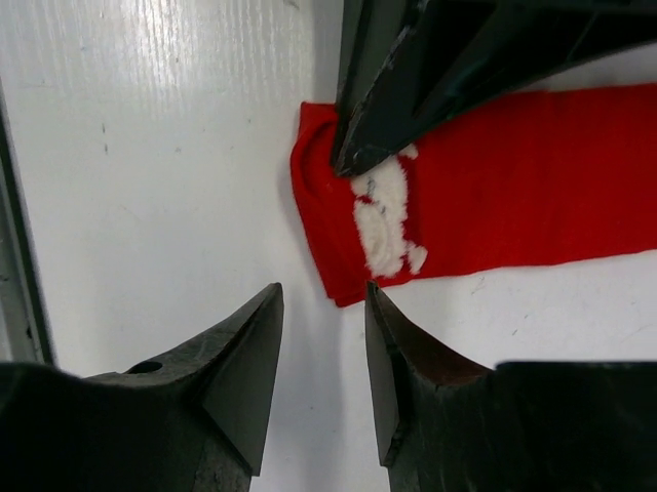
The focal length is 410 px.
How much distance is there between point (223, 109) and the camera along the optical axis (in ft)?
0.531

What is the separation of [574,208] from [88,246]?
21.8 cm

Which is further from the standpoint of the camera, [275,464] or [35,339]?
[275,464]

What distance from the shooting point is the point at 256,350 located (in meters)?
0.105

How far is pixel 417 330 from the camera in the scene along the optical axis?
100 millimetres

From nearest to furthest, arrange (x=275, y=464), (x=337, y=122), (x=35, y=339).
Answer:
(x=337, y=122)
(x=35, y=339)
(x=275, y=464)

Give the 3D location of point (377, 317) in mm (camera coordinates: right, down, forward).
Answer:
(11, 20, 110)

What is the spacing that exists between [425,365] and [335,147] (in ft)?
0.324

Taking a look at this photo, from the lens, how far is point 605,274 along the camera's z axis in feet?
0.680

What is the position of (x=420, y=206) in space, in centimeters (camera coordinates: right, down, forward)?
(3.7, -1.7, 17.8)

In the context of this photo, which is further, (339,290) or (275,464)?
(275,464)

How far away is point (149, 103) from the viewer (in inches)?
6.19

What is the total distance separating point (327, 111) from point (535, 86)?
95mm

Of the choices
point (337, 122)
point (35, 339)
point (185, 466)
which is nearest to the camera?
point (185, 466)

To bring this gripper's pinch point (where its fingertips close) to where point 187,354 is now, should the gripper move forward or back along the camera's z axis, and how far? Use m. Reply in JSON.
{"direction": "back", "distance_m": 0.065}

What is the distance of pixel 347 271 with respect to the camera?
17.9cm

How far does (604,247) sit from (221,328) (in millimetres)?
192

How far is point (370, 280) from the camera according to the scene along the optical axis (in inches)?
7.20

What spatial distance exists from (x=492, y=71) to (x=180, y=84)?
116mm

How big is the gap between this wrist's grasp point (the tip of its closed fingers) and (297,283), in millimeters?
36

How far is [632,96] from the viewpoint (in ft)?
0.599

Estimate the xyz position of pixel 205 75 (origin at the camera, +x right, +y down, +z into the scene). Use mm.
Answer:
(-52, -67, 158)

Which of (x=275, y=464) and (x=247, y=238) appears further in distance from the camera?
(x=275, y=464)

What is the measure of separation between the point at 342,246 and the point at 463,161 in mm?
64

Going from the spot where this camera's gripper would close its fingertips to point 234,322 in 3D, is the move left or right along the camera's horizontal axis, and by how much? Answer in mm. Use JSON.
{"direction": "left", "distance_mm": 22}

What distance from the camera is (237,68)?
0.159 meters

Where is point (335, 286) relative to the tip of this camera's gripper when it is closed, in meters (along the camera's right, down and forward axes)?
(0.005, 0.001, 0.032)
